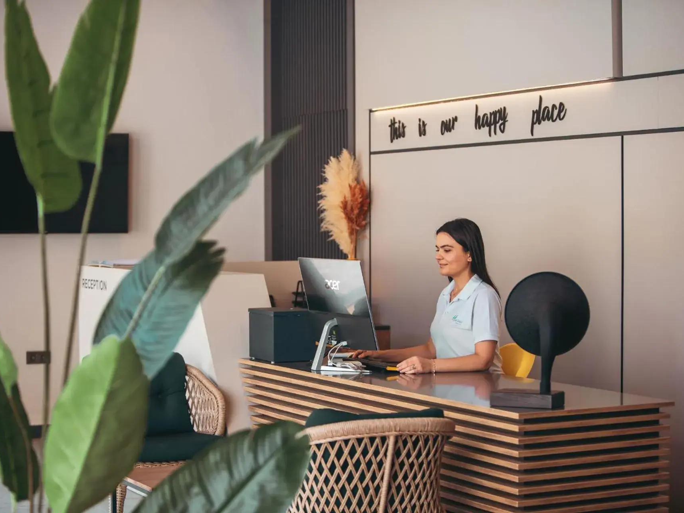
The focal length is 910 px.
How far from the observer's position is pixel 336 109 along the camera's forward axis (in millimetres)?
7399

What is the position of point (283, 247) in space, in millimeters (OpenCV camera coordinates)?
(-507, -82, 7966)

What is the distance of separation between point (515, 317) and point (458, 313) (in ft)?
2.90

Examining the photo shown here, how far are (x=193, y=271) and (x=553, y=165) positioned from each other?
493cm

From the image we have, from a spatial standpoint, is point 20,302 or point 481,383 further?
point 20,302

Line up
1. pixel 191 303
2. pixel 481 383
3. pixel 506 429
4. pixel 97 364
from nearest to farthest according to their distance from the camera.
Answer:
1. pixel 97 364
2. pixel 191 303
3. pixel 506 429
4. pixel 481 383

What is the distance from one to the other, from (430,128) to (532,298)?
342cm

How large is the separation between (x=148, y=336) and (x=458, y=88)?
5.54 m

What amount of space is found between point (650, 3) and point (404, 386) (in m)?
2.90

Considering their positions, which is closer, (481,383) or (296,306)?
(481,383)

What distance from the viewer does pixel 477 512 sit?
10.9ft

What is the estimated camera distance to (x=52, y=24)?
24.8ft

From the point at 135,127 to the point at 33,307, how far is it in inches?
68.3

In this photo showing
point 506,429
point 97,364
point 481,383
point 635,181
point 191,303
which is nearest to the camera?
point 97,364

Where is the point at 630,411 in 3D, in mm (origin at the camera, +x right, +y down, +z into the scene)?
(1032, 556, 3286)

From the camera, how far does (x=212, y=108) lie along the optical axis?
8032mm

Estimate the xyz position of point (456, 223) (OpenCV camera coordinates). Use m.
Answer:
(0.54, -0.16, 4.31)

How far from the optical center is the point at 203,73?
26.3ft

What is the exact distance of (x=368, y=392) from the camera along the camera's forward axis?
12.6ft

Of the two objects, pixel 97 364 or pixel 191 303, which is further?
pixel 191 303

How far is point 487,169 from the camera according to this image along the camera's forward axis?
20.2ft

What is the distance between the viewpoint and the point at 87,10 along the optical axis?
994mm

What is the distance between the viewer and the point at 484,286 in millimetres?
4205
